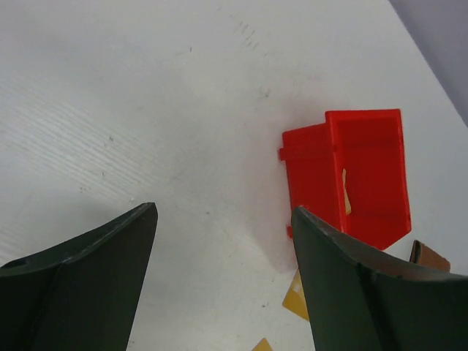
Looking at the image, how far left or right of the fingertips is the red bin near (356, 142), in centimeters? Just the number. Count left as positive.

-15.7

How much more must the gripper move forward for its fingers to be level with the red bin, in centimeters? Just the number.

18.3

